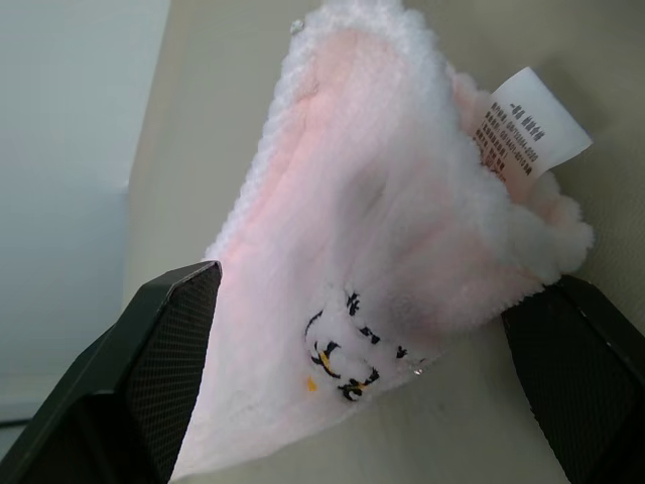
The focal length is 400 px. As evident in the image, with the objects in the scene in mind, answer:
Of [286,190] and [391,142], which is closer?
[391,142]

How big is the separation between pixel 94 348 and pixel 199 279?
27mm

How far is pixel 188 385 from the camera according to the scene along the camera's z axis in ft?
0.262

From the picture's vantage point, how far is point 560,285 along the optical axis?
0.070 metres

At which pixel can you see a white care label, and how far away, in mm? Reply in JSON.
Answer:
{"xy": [530, 121], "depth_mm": 81}

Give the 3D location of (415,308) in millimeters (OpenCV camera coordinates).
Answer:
(19, 13, 77)

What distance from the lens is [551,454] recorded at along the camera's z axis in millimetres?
80

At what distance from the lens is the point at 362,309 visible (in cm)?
8.7

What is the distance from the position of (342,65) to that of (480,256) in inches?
2.70

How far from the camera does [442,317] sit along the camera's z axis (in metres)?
0.074

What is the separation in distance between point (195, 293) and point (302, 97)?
2.89 inches

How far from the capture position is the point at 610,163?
3.10 inches

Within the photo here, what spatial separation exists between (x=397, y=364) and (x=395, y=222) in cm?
3.0

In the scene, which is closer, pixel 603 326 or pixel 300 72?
pixel 603 326

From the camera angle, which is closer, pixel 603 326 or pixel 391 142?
pixel 603 326

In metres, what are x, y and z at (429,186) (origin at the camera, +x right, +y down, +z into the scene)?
(0.021, -0.011, 0.076)

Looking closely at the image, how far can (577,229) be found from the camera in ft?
0.237

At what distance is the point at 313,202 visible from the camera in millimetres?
133
